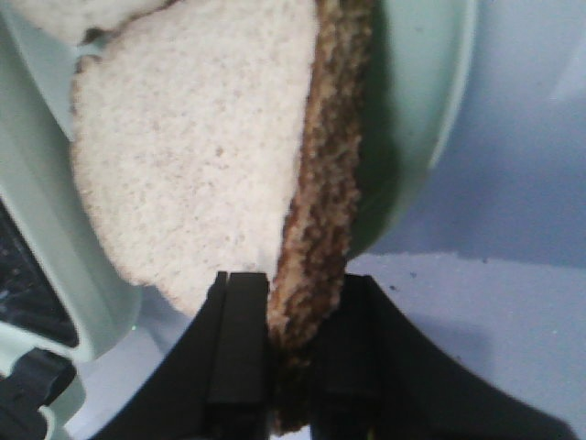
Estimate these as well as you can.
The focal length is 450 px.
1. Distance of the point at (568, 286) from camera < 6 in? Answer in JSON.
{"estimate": true}
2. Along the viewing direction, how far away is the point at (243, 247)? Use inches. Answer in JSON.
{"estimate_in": 5.6}
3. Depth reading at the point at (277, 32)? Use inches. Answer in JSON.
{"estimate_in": 4.7}
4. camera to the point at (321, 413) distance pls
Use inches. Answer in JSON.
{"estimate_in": 3.2}
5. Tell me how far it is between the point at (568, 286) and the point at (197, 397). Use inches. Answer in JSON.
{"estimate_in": 3.9}
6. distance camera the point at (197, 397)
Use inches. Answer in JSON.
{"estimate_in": 2.8}
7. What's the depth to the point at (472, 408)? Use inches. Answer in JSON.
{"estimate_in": 2.7}
